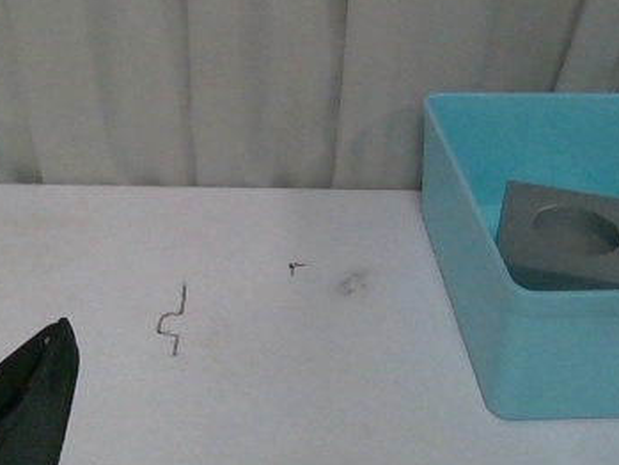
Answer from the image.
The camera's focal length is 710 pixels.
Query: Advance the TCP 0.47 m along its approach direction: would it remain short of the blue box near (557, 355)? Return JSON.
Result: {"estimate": false}
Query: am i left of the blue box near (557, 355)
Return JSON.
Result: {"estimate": true}
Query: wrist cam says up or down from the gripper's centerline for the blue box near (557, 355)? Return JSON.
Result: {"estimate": "down"}
